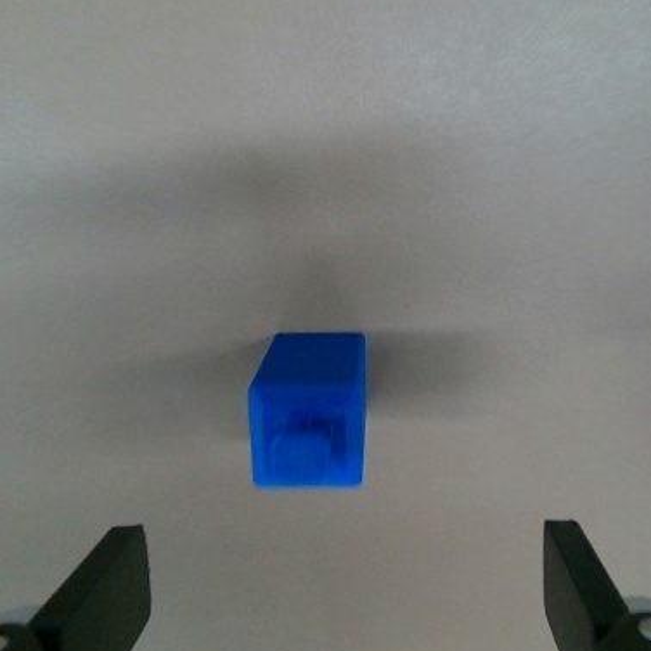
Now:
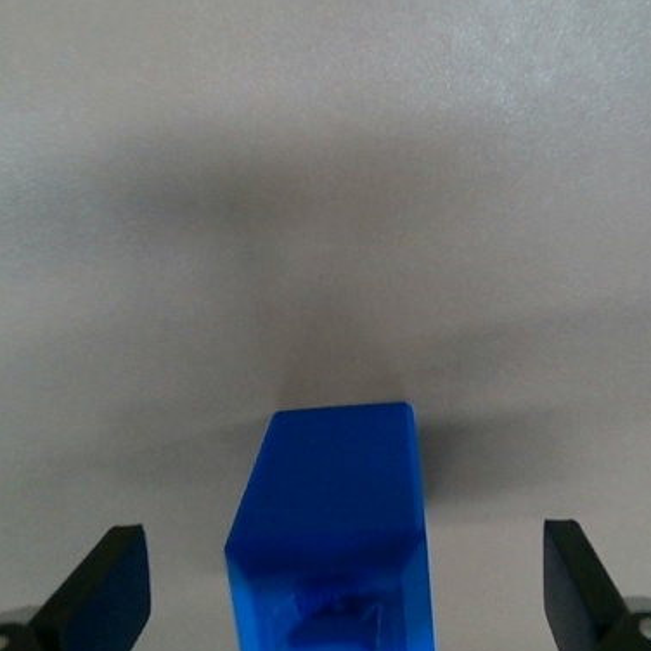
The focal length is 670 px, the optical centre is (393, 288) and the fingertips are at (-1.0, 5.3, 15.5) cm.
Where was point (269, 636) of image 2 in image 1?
[270, 431]
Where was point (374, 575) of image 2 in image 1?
[331, 408]
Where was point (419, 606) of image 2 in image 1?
[355, 432]
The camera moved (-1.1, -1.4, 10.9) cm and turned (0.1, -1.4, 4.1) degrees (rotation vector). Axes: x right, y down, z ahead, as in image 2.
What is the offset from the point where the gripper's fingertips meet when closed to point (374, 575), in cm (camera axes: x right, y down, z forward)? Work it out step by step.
Match in image 1: (331, 408)
Lens distortion: small
With the camera's turn undone = (331, 408) rotated by (-0.1, 1.4, -4.1) degrees = (356, 413)
Disparity in y = 413 - 575 = -162 px
Pixels from centre = 413 - 288 = 125 px
Depth = (focal length * move down - pixels from centre * move ahead) / disparity = (670 * (-1.4) - 125 * 10.9) / (-162) = (-938 - 1362.5) / (-162) = -2300.5 / (-162) = 14.2 cm
Right of the camera = (x - centre x) * depth / focal length = (374 - 393) * 14.2 / 670 = -0.4 cm
Down from the camera = (y - centre y) * depth / focal length = (575 - 288) * 14.2 / 670 = 6.1 cm
From the fingertips = (right, down, depth) - fingertips = (-0.4, 6.1, 14.2) - (-1.0, 5.3, 15.5) = (0.6, 0.8, -1.3) cm
Between the fingers? yes
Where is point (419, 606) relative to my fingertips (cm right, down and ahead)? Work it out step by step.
Match in image 1: (355, 432)
Lens distortion: small
With the camera's turn undone = (355, 432) rotated by (-0.1, 1.4, -4.1) degrees = (382, 435)
Disparity in y = 435 - 606 = -171 px
Pixels from centre = 435 - 288 = 147 px
Depth = (focal length * move down - pixels from centre * move ahead) / disparity = (670 * (-1.4) - 147 * 10.9) / (-171) = (-938 - 1602.3) / (-171) = -2540.3 / (-171) = 14.9 cm
Right of the camera = (x - centre x) * depth / focal length = (419 - 393) * 14.9 / 670 = 0.6 cm
Down from the camera = (y - centre y) * depth / focal length = (606 - 288) * 14.9 / 670 = 7.1 cm
From the fingertips = (right, down, depth) - fingertips = (0.6, 7.1, 14.9) - (-1.0, 5.3, 15.5) = (1.6, 1.8, -0.6) cm
Between the fingers? maybe
